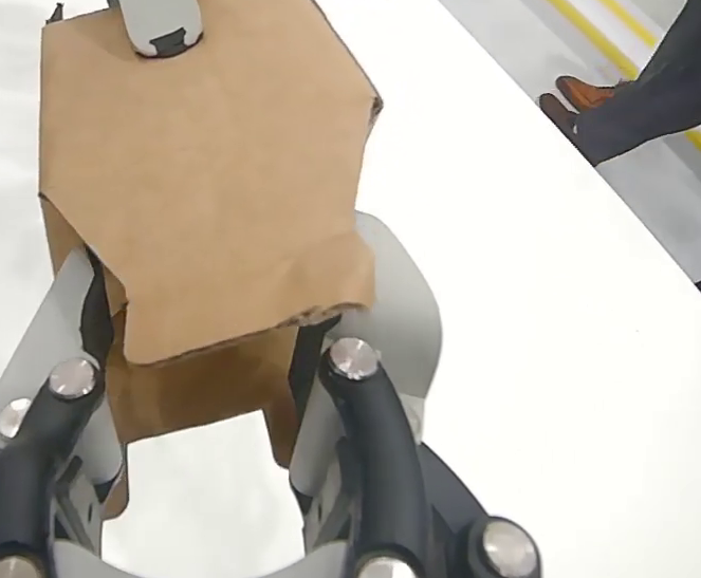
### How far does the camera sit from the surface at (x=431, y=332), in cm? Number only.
9.7

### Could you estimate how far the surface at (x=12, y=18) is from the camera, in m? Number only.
0.383

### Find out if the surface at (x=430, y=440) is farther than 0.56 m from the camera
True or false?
false

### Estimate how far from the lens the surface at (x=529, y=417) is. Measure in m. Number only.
0.422

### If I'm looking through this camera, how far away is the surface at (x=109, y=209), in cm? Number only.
11.1

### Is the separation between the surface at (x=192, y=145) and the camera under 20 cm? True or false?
true

